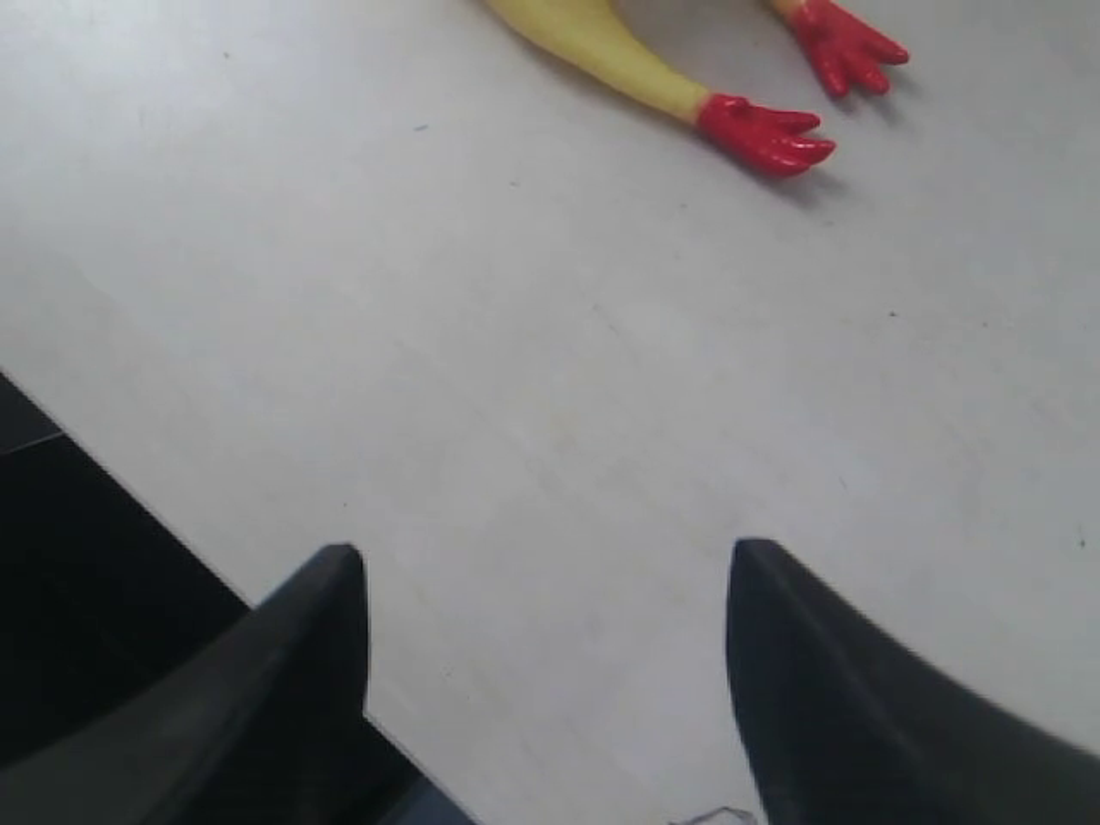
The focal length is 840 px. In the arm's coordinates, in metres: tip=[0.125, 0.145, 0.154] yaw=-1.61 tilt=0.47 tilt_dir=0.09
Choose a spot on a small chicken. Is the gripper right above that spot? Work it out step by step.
Small chicken: pixel (581, 33)
Spot straight below the gripper: (567, 523)
Error right in the image: about 0.001 m
Error up in the image: about 0.171 m
Image right, in the arm's axes = (cos(yaw), sin(yaw)) = (cos(-1.61), sin(-1.61)) = (-0.039, -0.999)
Image up, in the arm's axes = (-sin(yaw), cos(yaw)) = (0.999, -0.039)
Move = error right * image right + error up * image up = 0.001 * (-0.039, -0.999) + 0.171 * (0.999, -0.039) = (0.171, -0.008) m
Goal = tip + move = (0.125, 0.145) + (0.171, -0.008) = (0.296, 0.137) m
Length of the move = sqrt(0.171^2 + (-0.008)^2) = 0.171 m
Lined up (within 0.02 m)? 0.171 >= 0.02, so no
